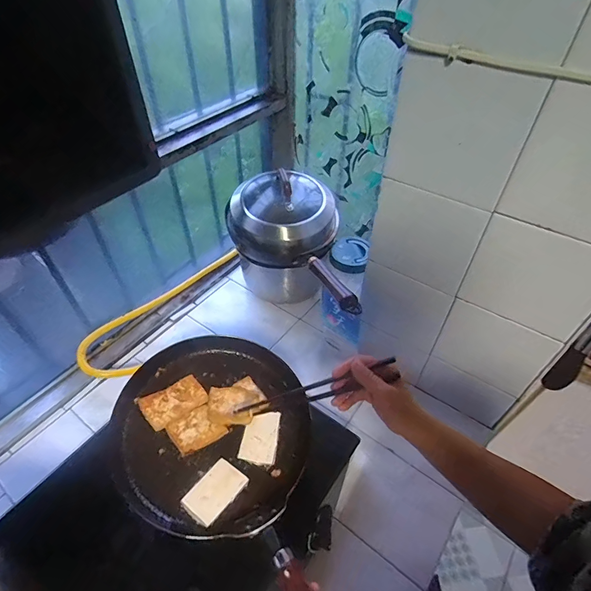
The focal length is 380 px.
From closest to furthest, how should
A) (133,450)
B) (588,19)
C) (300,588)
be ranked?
(588,19) → (300,588) → (133,450)

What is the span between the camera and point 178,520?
0.499 m

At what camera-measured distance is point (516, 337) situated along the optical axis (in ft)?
1.821

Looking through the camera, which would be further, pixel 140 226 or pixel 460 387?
pixel 140 226

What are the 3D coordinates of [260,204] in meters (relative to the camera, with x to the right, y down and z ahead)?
(-0.078, -0.204, 0.846)

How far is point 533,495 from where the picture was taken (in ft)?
1.396

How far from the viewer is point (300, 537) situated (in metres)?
0.538

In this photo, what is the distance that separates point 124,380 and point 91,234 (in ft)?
0.971

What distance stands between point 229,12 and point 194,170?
1.053 ft

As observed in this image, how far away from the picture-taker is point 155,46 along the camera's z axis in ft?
2.235

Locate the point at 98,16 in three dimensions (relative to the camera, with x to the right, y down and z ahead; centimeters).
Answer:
(-25.0, -35.4, 48.0)

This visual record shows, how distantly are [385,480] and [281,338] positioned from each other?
0.359 meters

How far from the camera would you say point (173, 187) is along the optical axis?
2.802 ft

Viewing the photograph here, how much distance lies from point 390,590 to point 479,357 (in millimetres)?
370

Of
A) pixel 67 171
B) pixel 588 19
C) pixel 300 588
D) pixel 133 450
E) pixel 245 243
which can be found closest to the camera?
pixel 588 19

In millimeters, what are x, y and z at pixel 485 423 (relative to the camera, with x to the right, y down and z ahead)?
(353, 237, 702)

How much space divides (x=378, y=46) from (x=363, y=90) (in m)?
0.080

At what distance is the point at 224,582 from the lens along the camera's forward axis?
0.502 m

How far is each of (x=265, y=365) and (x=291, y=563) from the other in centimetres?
28.5

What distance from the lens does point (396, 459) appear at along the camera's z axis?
0.666 m

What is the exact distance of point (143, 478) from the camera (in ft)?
1.709

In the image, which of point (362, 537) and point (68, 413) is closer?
point (362, 537)

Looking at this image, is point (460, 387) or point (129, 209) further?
point (129, 209)
